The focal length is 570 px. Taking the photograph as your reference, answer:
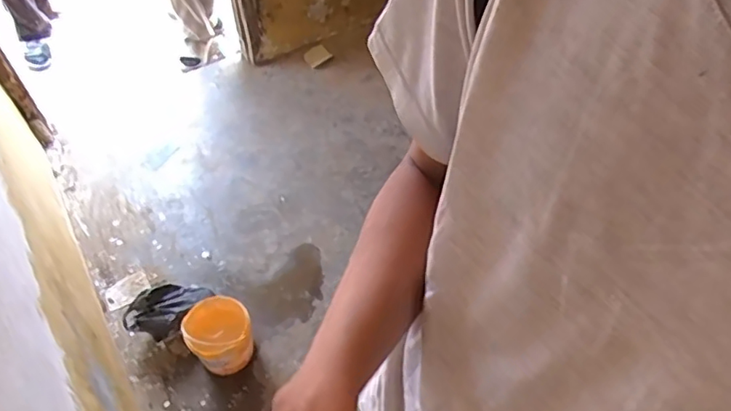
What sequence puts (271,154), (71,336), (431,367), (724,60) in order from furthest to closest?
(271,154), (71,336), (431,367), (724,60)

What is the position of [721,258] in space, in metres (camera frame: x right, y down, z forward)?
(0.127, 0.019, 0.205)

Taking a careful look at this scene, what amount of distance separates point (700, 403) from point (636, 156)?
0.105 metres

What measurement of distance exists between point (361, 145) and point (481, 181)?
1495mm

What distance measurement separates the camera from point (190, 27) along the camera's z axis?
2030 mm

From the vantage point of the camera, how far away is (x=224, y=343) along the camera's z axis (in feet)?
4.354

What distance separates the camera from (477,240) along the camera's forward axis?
31.8 centimetres

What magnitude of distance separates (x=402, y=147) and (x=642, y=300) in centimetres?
155.8

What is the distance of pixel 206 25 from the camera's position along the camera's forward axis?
2122mm

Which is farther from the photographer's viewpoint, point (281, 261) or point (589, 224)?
point (281, 261)

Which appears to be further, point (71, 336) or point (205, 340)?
point (205, 340)

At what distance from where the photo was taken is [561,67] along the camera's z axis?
0.784 ft

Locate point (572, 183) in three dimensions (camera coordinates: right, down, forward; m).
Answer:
(0.090, -0.010, 0.248)

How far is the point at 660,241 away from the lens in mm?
224

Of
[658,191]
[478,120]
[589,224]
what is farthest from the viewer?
[478,120]

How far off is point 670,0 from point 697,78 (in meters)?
0.028

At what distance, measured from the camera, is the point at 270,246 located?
5.438 ft

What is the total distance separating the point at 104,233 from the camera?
1661mm

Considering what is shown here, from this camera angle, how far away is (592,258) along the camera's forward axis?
256mm

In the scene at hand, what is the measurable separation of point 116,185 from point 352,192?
718 mm

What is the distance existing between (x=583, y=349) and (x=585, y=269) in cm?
4.6

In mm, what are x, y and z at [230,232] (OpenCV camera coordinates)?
(-397, 78, 1688)

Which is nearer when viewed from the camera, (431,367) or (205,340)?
(431,367)
